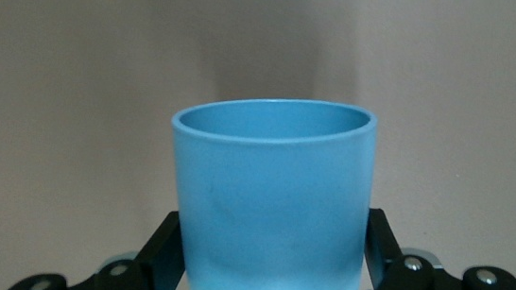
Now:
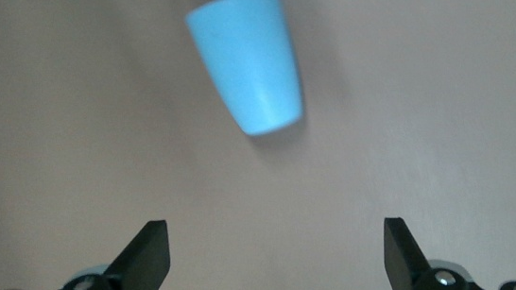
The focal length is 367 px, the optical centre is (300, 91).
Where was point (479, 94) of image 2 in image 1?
out of view
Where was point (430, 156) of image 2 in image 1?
out of view
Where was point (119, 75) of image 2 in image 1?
[137, 108]
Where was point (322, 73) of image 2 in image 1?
[396, 207]
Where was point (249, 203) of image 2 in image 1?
out of view
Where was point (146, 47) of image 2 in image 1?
[187, 88]
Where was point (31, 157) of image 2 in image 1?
out of view
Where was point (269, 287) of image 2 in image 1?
out of view
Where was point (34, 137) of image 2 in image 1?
out of view
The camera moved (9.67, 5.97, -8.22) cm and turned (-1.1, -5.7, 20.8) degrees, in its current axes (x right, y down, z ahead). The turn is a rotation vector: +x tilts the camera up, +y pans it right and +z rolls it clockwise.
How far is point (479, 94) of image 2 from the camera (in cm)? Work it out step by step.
Same point in image 1: out of view, so can't triangulate
Estimated depth ≈ 31.9 cm
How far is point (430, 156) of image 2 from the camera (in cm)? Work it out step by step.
Same point in image 1: out of view, so can't triangulate
Estimated depth ≈ 32.7 cm
